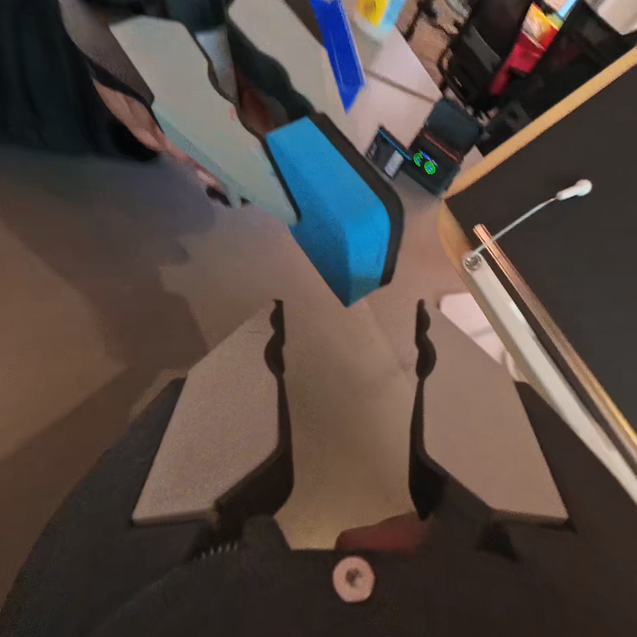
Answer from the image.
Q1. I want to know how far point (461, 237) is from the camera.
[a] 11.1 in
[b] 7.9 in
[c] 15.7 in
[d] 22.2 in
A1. a

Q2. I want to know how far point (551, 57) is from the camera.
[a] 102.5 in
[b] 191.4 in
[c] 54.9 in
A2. c

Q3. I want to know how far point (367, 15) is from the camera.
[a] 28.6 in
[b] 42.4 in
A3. a

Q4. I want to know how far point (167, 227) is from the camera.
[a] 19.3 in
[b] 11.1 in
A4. b

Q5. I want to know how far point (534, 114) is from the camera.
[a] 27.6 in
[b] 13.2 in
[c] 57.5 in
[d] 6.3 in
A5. c

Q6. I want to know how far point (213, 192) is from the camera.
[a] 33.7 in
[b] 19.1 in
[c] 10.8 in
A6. c

